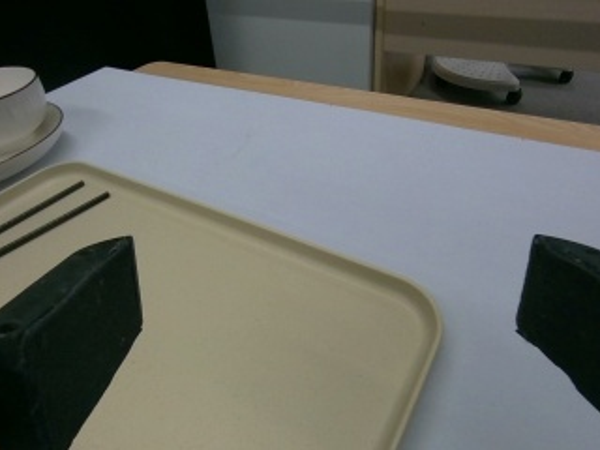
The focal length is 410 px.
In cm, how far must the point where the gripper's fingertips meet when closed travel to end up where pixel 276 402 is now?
12.0

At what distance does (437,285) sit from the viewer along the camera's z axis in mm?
254

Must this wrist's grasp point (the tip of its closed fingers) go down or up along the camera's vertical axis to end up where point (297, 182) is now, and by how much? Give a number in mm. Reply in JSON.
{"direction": "up", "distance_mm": 45}

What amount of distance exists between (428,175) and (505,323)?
0.492ft

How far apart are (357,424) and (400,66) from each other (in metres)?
1.596

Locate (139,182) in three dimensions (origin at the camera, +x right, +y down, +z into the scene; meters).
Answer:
(-0.136, -0.036, 0.342)

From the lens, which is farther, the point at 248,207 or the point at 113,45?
the point at 113,45

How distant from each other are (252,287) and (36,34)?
3.770 ft

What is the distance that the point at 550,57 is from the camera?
1.162 metres

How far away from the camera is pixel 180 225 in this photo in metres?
0.311

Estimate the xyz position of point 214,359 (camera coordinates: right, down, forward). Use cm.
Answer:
(-4.7, 7.4, 22.2)

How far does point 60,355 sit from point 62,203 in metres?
0.325

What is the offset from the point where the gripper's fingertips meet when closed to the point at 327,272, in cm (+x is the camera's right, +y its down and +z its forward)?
(1.1, 2.2, 15.2)

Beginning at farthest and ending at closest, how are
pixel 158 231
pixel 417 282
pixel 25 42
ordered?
pixel 25 42, pixel 158 231, pixel 417 282

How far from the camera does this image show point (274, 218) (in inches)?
12.34

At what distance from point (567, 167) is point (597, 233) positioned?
0.274 ft

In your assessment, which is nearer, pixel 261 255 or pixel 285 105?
pixel 261 255

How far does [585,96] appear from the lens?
5.138 feet

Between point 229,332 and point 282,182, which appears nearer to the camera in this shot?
point 229,332

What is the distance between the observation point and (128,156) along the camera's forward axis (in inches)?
15.81

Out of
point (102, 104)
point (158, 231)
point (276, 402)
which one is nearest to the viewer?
point (276, 402)

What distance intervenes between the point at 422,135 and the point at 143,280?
0.284 m

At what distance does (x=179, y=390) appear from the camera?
209mm

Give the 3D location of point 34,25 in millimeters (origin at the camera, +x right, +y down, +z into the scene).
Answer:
(-685, -516, 1027)

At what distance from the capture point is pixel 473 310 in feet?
0.779

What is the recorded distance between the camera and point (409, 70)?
5.569ft

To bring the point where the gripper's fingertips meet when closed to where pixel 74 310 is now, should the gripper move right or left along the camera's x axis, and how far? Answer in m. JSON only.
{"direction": "left", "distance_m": 0.046}
